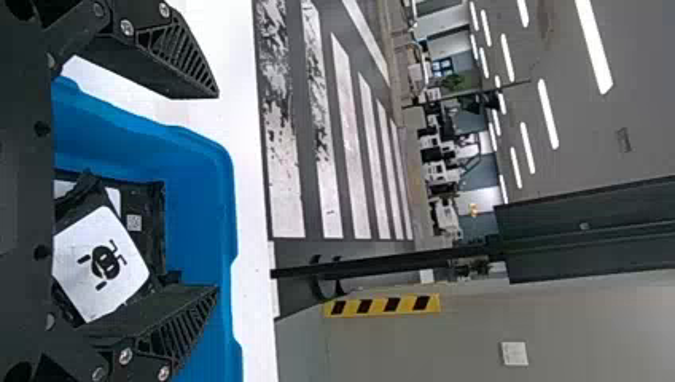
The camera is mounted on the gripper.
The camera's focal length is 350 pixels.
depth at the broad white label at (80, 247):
22 centimeters
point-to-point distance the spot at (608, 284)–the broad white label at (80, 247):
240 centimeters
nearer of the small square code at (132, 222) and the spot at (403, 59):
The small square code at (132, 222)
